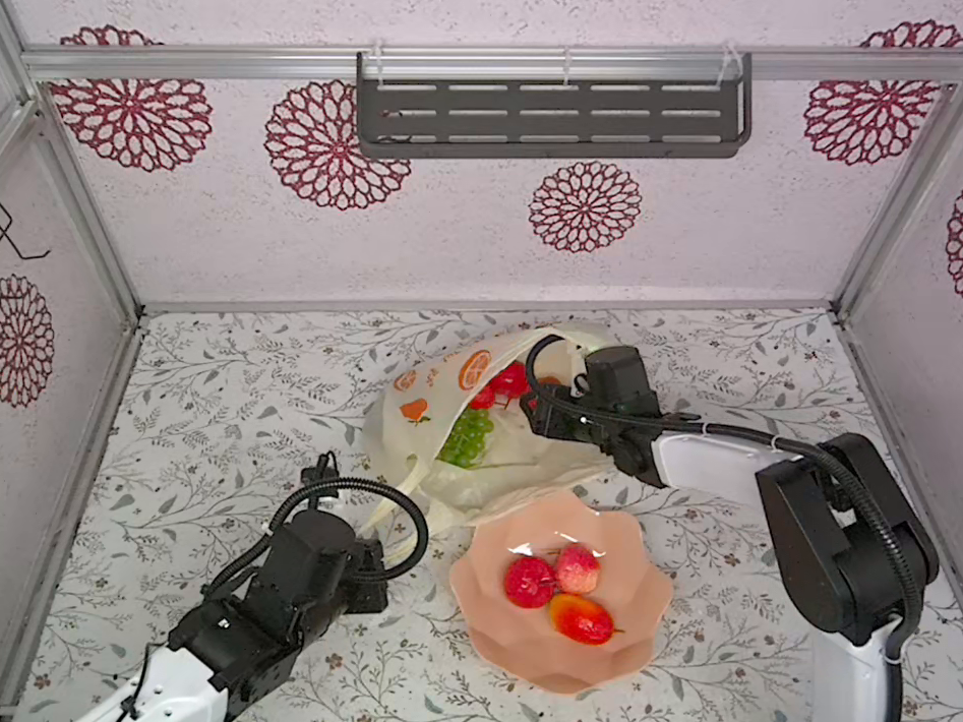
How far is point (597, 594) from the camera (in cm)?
91.1
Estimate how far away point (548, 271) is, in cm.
123.8
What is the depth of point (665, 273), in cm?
125.8
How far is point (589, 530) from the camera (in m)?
0.945
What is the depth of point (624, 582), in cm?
90.4
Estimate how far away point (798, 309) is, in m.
1.243
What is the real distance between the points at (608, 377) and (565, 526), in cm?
22.4
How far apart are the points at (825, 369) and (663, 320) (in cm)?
25.3
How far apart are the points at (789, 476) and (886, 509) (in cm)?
7.6
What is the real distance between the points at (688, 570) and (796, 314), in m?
0.525
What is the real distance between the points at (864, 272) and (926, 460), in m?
0.309
